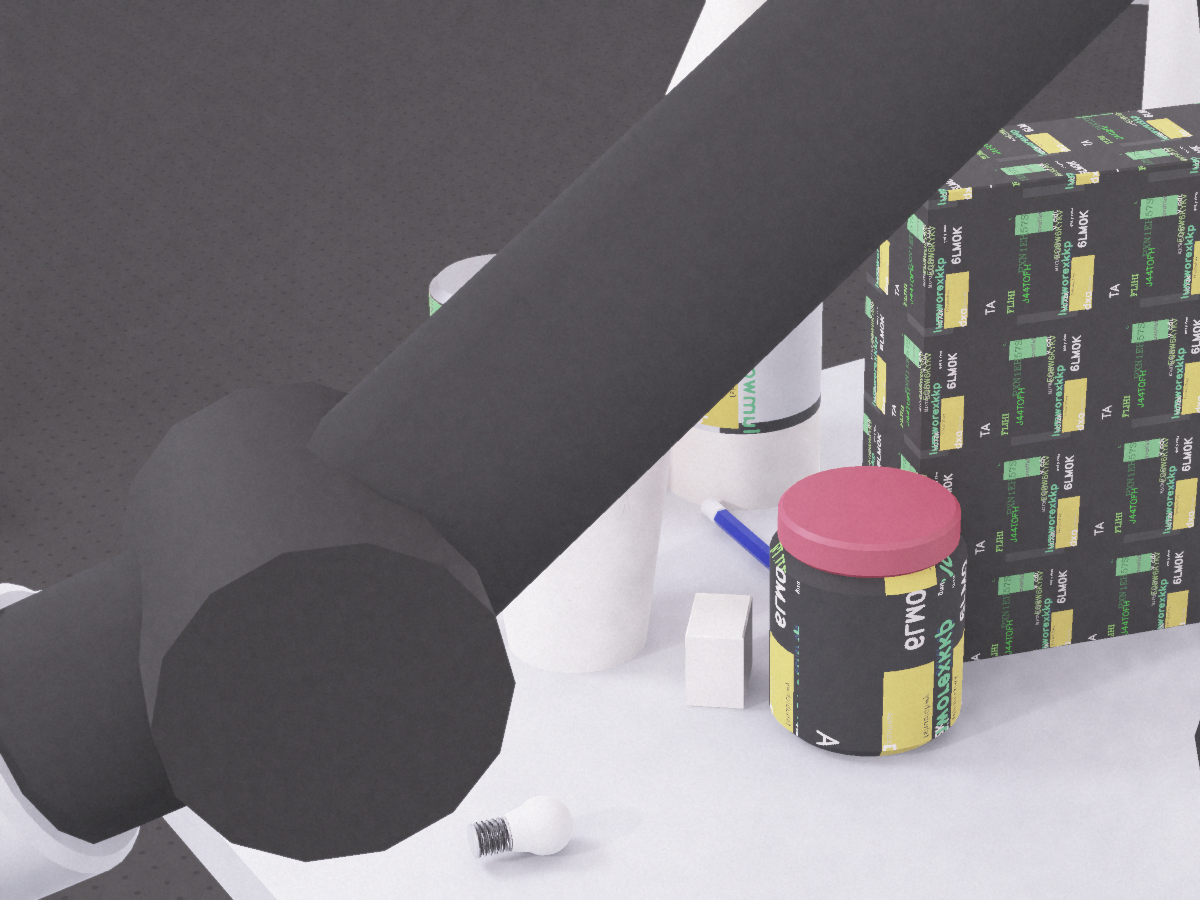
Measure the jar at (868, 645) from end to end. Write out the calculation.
Physical size ≈ 11.7 cm
Endpoints: (868, 466), (868, 755)
Size in the image = 755 − 466 = 289 px
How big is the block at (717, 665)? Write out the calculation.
Physical size ≈ 4.9 cm
Endpoints: (716, 707), (720, 594)
Size in the image = √((720 − 716)² + (707 − 594)²) = 113 px
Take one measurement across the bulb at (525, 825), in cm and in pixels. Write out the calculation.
Physical size ≈ 4.1 cm
Endpoints: (467, 829), (573, 823)
Size in the image = √((573 − 467)² + (829 − 823)²) = 106 px
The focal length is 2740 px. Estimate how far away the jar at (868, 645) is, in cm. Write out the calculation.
Depth = focal length × physical size / size in the image = 2740 × 11.7 / 289 = 110.9 cm
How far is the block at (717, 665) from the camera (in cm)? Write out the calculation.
Depth = focal length × physical size / size in the image = 2740 × 4.9 / 113 = 118.8 cm
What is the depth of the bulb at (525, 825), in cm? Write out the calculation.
Depth = focal length × physical size / size in the image = 2740 × 4.1 / 106 = 106.0 cm
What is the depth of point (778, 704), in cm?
111.3
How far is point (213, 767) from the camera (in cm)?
58.8
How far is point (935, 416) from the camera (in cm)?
111.2
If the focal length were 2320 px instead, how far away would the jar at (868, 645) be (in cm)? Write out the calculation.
Depth = focal length × physical size / size in the image = 2320 × 11.7 / 289 = 93.9 cm
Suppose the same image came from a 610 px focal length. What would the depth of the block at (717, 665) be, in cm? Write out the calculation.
Depth = focal length × physical size / size in the image = 610 × 4.9 / 113 = 26.5 cm
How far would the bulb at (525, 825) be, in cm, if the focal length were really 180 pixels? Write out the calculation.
Depth = focal length × physical size / size in the image = 180 × 4.1 / 106 = 7.0 cm
